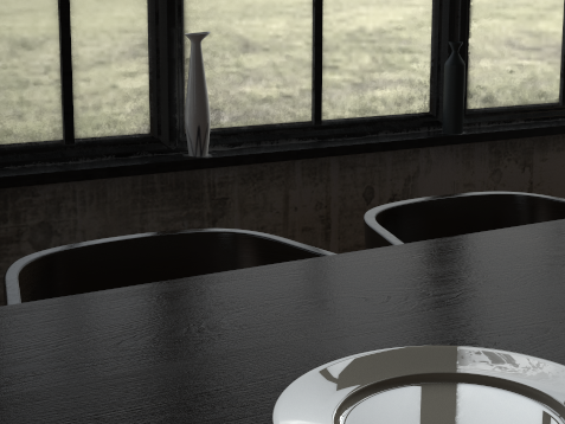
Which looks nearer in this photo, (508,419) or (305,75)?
(508,419)

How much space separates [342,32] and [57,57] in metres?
1.03

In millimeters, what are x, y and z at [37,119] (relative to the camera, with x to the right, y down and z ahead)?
(-759, -293, 3364)

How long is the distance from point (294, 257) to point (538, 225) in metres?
0.63

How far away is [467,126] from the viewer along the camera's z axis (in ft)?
13.4

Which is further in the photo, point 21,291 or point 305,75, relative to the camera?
point 305,75

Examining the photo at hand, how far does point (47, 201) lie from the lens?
3334 millimetres

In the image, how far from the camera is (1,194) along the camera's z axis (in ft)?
10.7

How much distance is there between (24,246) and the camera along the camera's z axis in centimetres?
333

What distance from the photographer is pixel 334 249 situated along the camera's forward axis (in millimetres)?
3848

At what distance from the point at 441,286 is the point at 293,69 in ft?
5.65

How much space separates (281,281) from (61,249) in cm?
59

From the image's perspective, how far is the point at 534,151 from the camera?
13.7ft

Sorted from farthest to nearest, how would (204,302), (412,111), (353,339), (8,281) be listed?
(412,111) → (8,281) → (204,302) → (353,339)

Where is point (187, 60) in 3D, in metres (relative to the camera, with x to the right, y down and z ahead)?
(-0.31, -0.51, 3.54)

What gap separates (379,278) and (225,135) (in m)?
1.54

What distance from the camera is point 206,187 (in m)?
3.56

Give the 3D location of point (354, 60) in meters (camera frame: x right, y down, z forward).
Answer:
(0.26, -0.55, 3.83)

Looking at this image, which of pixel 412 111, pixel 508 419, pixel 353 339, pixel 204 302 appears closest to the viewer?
pixel 508 419

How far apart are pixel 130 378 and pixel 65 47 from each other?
1847 millimetres

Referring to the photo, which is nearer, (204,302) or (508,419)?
(508,419)

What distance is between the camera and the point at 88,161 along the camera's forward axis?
11.2 ft

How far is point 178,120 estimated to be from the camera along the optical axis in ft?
11.6
